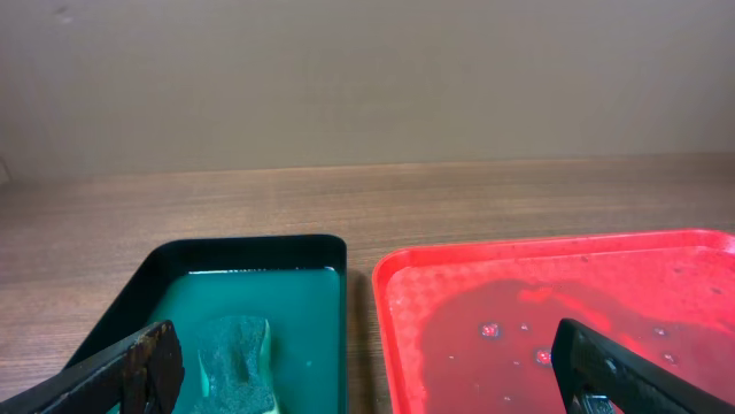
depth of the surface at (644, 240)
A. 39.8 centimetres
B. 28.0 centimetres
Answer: A. 39.8 centimetres
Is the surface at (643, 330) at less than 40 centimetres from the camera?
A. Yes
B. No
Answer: A. Yes
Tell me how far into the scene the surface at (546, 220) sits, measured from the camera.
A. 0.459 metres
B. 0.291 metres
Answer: A. 0.459 metres
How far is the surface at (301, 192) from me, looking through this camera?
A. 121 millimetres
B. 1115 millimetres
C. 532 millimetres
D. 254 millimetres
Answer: C. 532 millimetres
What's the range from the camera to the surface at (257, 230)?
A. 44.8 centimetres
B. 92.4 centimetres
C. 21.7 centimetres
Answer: A. 44.8 centimetres
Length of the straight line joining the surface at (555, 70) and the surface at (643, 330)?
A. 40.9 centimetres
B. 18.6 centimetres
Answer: A. 40.9 centimetres
